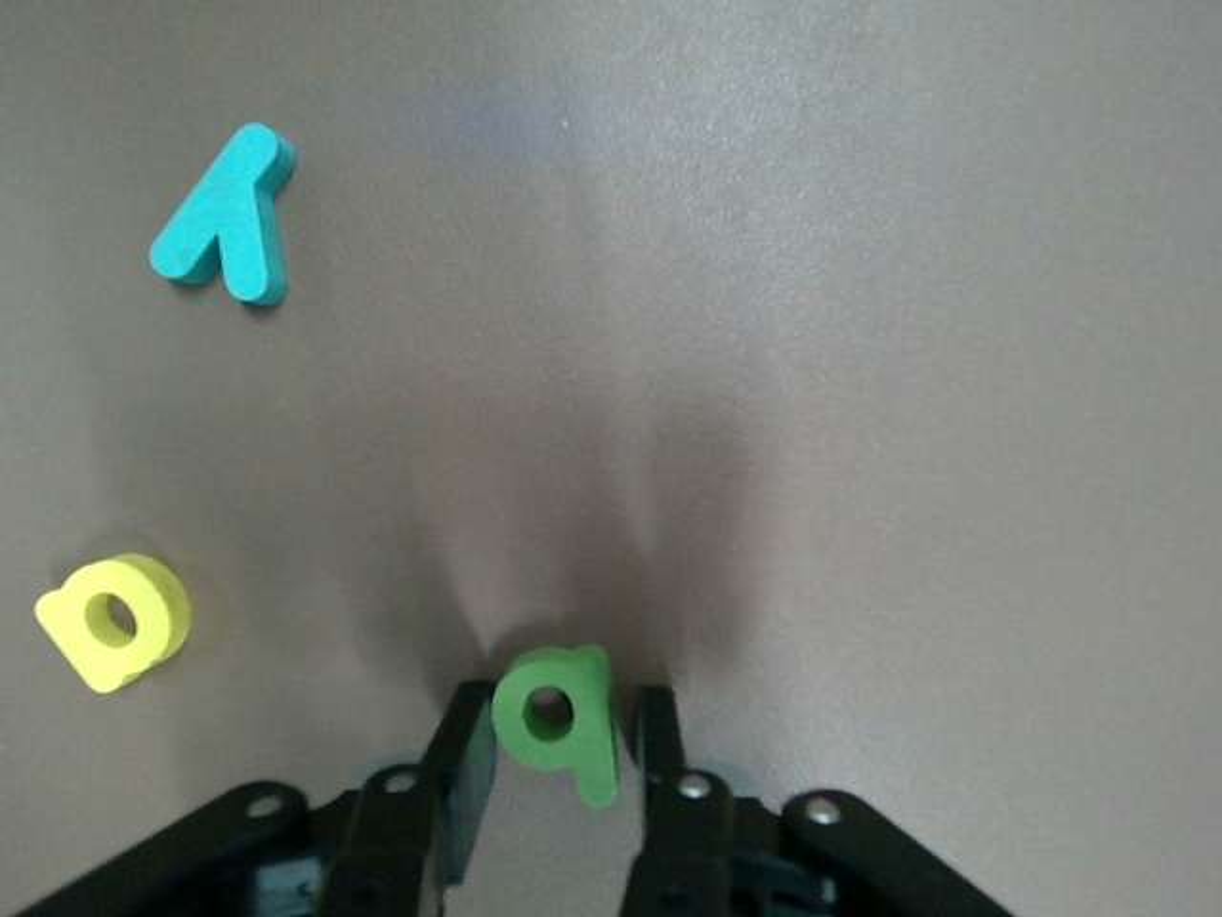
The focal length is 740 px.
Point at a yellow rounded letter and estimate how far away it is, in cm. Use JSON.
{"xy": [113, 619], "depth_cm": 15.8}
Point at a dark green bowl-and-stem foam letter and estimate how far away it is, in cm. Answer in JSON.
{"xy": [556, 721], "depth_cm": 15.8}
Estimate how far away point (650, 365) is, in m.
0.15
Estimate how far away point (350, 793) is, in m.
0.12
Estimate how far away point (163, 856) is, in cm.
9.9
